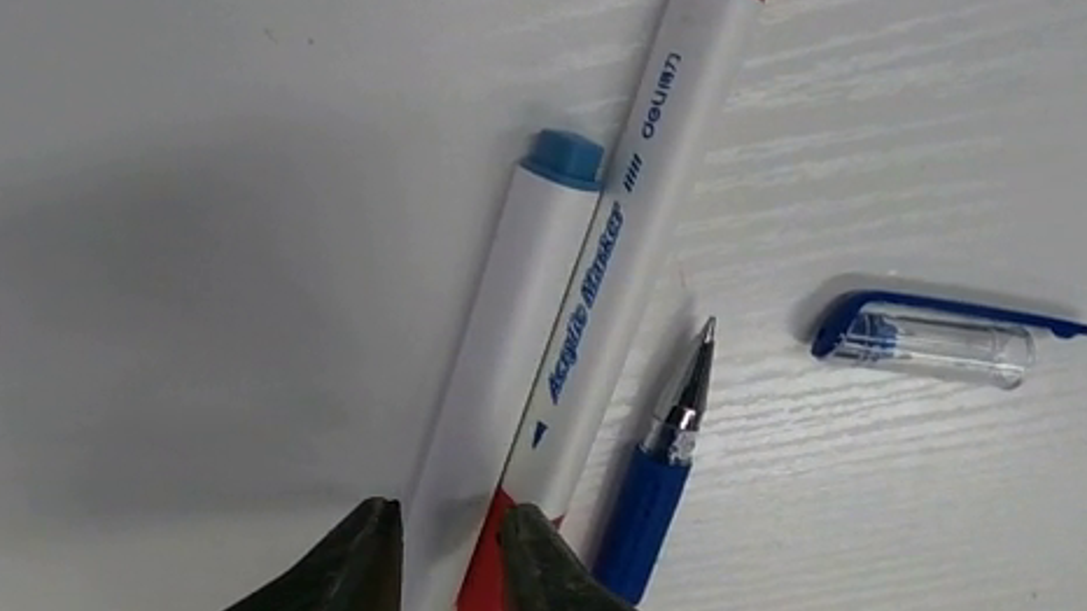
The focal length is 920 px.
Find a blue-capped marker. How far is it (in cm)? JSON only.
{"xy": [556, 183], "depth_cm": 13.7}
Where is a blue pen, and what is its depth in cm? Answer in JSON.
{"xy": [658, 465], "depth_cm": 15.5}
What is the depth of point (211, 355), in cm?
15.0
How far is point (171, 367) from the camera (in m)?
0.150
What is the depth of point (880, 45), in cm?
13.6
